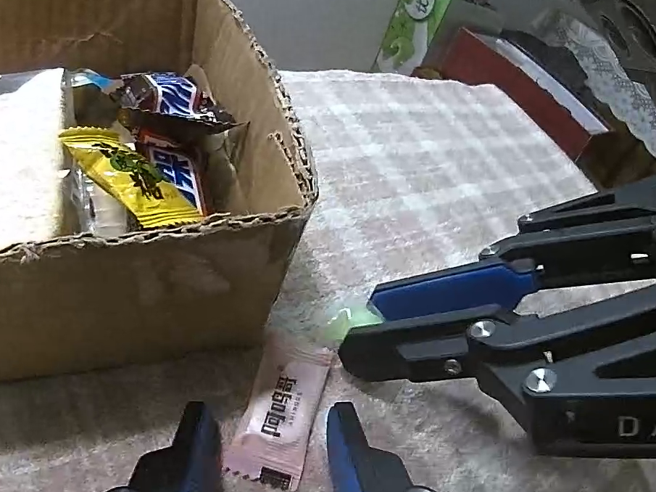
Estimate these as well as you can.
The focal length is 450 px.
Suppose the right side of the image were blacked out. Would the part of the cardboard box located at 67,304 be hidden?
no
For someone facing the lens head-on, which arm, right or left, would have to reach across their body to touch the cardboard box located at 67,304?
left
